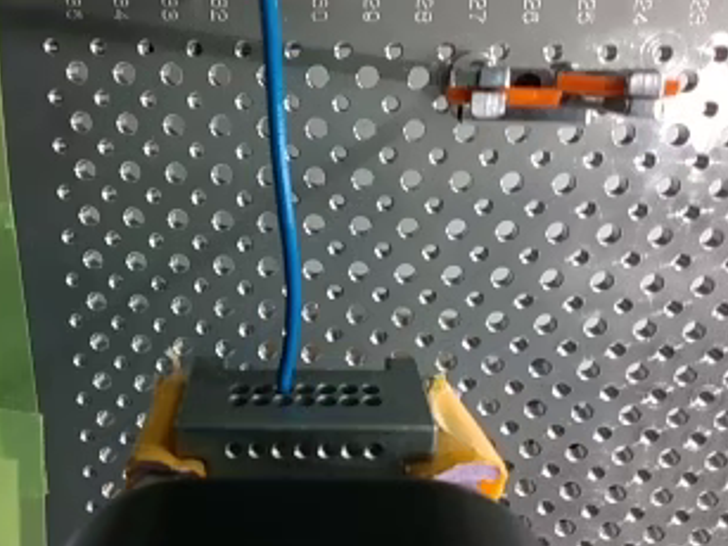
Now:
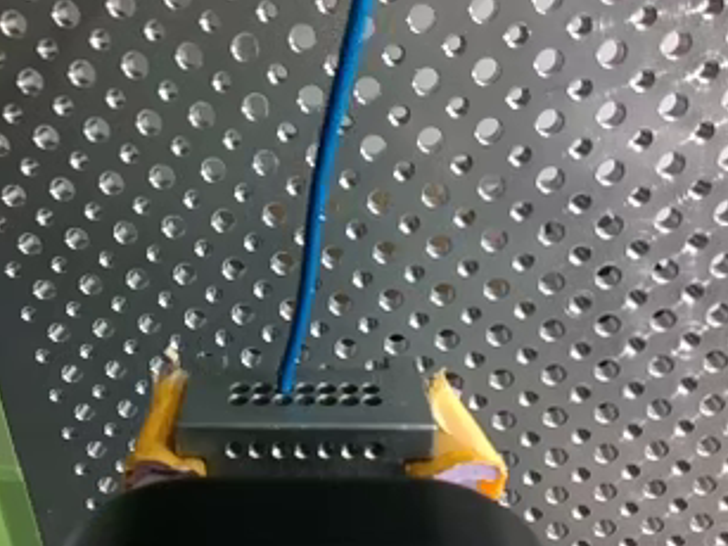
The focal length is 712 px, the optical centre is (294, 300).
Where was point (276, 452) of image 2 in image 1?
moved
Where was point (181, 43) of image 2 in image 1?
[263, 301]
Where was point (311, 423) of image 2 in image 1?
moved
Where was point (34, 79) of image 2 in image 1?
[141, 302]
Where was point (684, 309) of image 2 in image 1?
out of view
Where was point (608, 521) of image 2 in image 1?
out of view
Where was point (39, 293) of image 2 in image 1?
[101, 456]
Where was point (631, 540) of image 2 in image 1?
out of view
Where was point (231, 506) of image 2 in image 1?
on the gripper
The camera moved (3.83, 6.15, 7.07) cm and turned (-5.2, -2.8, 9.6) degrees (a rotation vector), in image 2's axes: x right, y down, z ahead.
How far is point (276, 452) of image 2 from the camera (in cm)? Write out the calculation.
In image 1: it moved, so can't triangulate
Estimated depth ≈ 11.5 cm
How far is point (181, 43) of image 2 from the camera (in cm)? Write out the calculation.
In image 1: (263, 301)
Lens distortion: small
Without the rotation = (263, 301) rotated by (5.2, 2.8, -9.6) degrees = (293, 239)
Parallax in y = 239 - 43 = 196 px
Pixels from centre = 239 - 300 = -61 px
Depth = (focal length * move down - pixels from centre * move ahead) / parallax = (712 * 6.15 - (-61) * 7.07) / 196 = (4378.8 - (-431.27)) / 196 = 4810.07 / 196 = 24.5 cm
